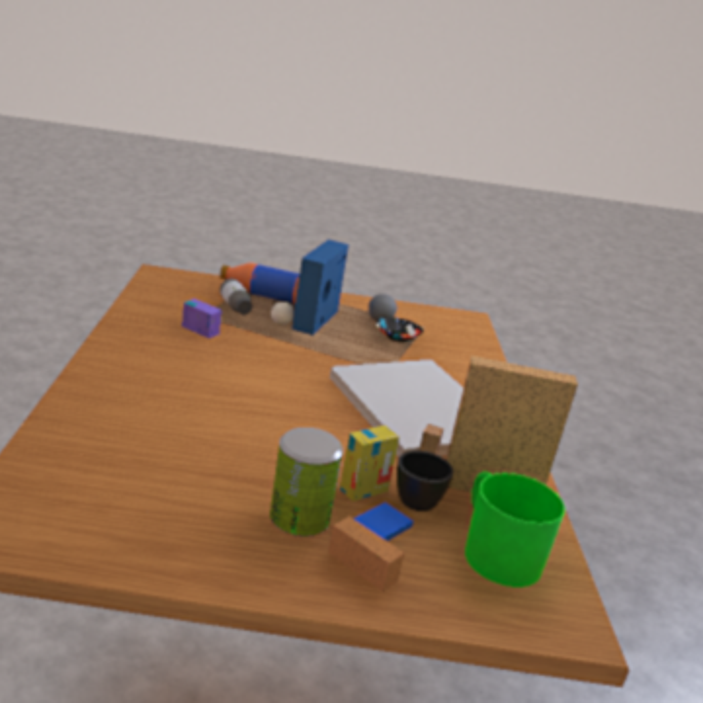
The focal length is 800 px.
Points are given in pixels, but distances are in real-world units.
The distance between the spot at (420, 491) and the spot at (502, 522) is 13.3 centimeters.
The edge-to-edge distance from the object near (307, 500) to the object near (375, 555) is 2.7 centimeters.
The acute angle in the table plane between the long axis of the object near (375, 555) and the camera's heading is 54°.
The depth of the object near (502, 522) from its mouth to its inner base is 8.7 centimeters.
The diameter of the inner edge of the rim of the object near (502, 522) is 9.2 centimeters.
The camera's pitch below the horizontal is 25°.
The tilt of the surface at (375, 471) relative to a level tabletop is 90°.
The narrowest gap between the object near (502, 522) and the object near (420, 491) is 2.7 centimeters.
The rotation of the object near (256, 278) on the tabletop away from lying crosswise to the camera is 13°.
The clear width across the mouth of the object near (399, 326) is 8.5 centimeters.
